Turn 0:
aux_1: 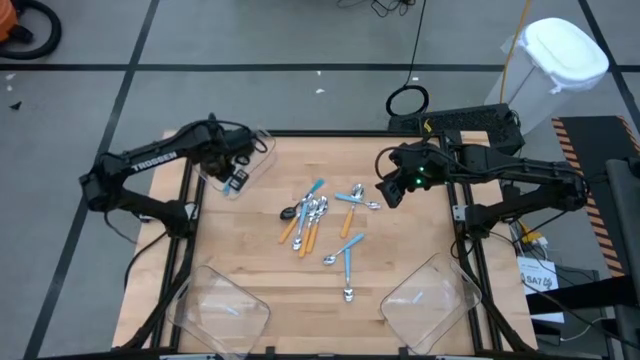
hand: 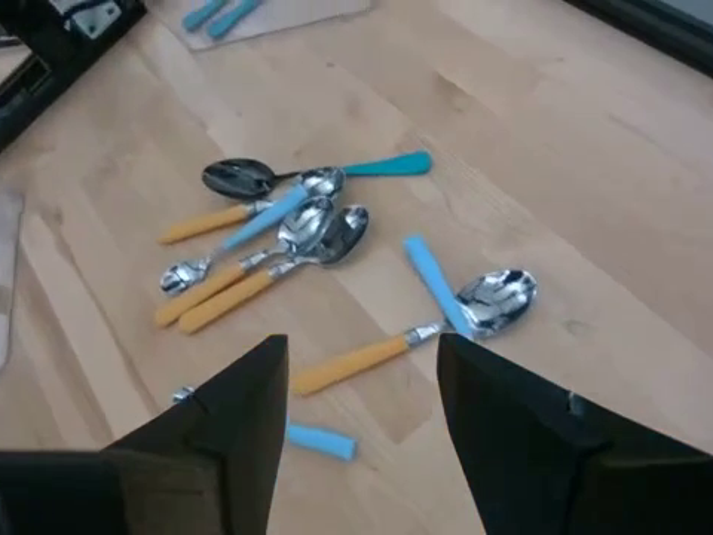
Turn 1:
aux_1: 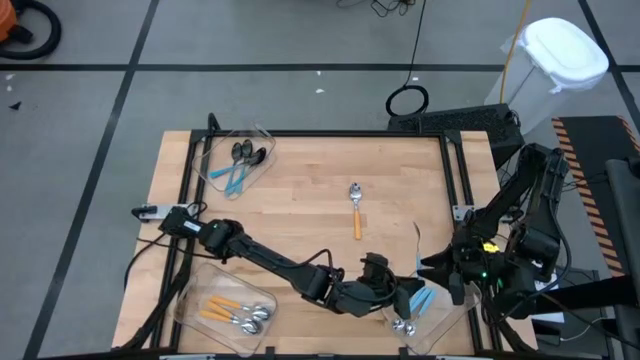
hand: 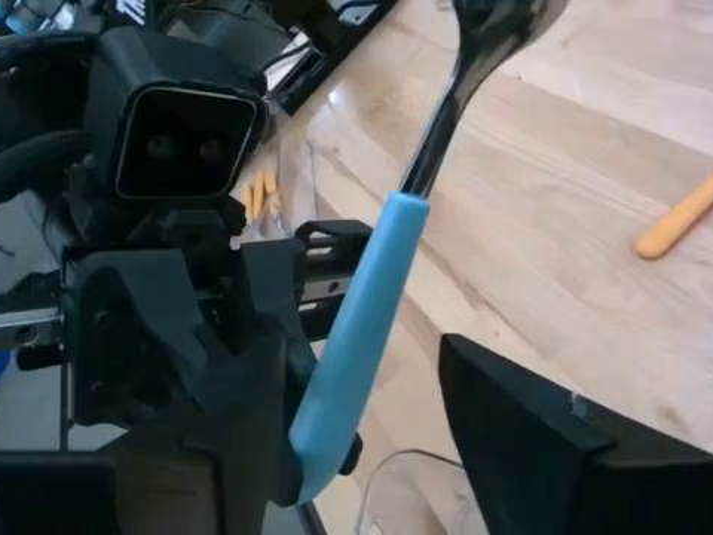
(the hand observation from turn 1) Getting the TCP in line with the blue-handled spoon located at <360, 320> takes 0.000 metres left and 0.006 metres up.
